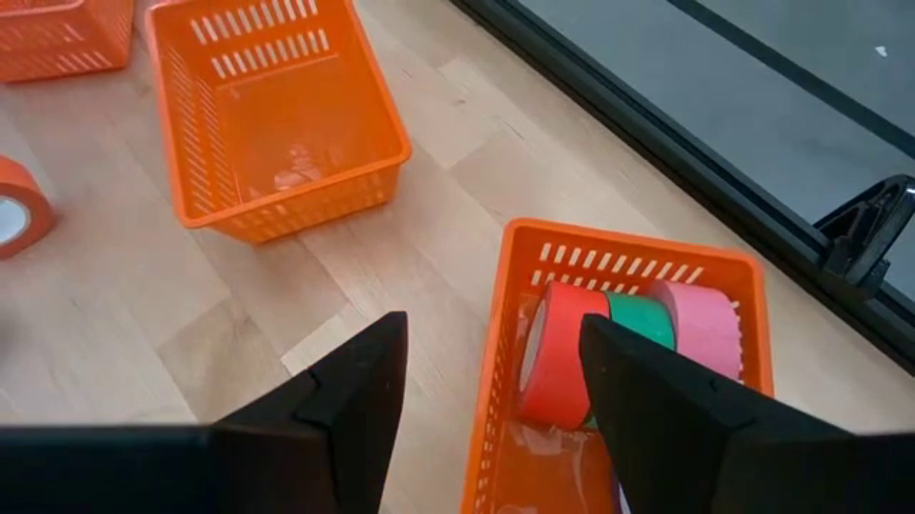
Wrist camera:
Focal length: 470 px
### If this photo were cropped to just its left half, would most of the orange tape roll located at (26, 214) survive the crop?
yes

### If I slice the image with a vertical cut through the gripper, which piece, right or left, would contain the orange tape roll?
left

